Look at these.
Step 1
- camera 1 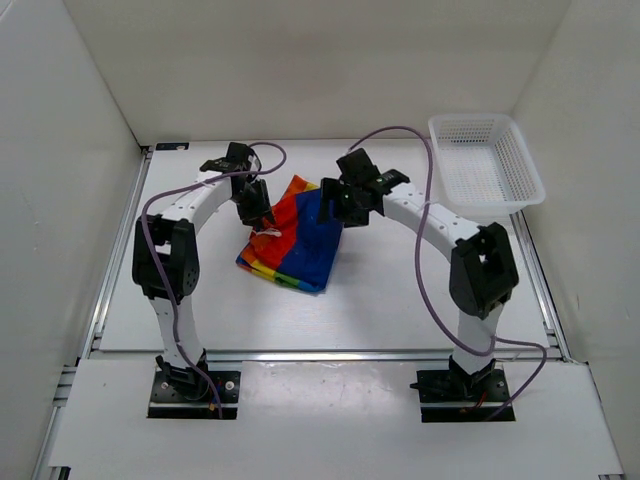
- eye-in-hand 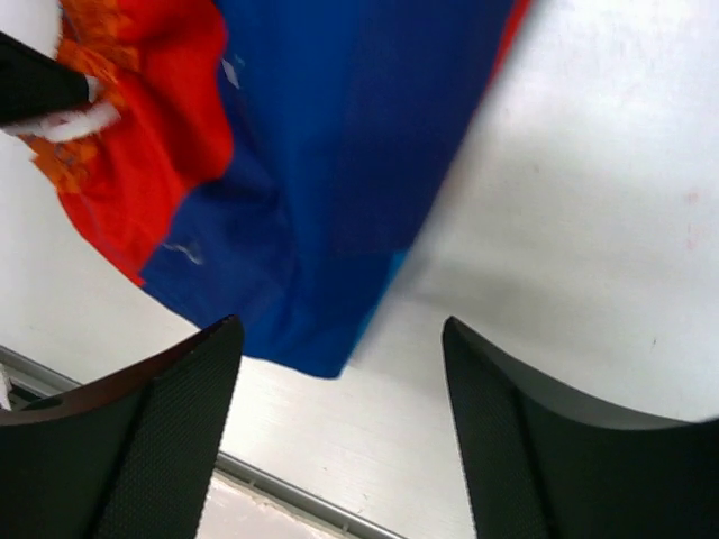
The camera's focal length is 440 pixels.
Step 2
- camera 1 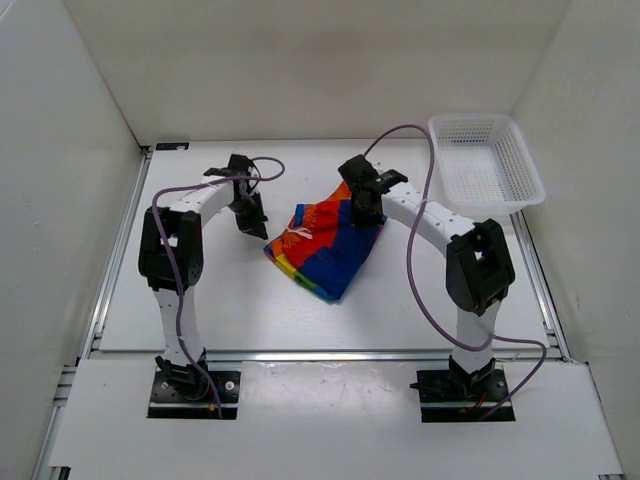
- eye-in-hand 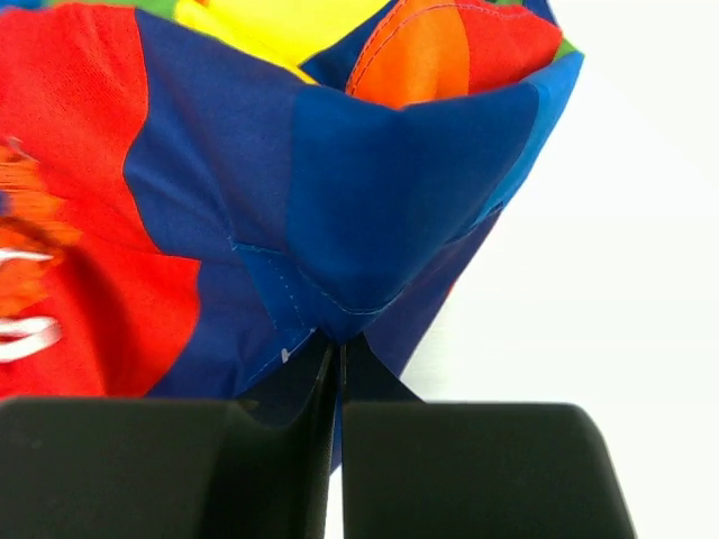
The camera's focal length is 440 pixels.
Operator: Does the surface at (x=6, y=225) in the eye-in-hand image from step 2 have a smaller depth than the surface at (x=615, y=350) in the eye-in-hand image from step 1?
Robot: Yes
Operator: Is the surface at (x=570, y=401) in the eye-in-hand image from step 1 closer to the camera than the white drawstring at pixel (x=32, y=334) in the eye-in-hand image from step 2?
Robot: Yes
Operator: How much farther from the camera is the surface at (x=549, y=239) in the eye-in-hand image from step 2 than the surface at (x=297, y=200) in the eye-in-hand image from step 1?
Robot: 1.2 inches
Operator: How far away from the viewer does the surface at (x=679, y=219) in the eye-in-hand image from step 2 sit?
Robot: 8.4 inches
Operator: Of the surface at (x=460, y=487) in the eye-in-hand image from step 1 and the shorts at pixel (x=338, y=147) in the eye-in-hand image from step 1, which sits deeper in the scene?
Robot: The surface at (x=460, y=487) in the eye-in-hand image from step 1
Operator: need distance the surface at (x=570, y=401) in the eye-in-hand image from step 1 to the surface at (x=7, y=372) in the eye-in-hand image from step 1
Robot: 23.4 inches
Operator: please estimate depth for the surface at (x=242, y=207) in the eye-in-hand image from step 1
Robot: 8.8 inches
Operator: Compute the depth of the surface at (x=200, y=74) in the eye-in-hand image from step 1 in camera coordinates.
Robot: 9.2 inches
